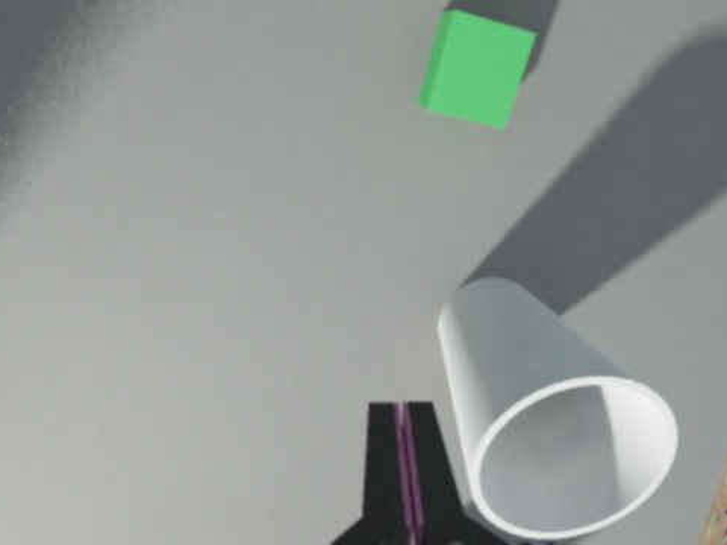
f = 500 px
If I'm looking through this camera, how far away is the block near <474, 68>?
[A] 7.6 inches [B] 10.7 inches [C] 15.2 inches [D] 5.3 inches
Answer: [A]
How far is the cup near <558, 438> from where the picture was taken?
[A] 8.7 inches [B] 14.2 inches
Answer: [A]
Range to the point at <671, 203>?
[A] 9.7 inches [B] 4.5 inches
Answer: [A]
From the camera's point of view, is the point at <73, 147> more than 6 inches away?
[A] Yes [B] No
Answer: [A]
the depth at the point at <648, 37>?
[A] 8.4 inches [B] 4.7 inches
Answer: [A]
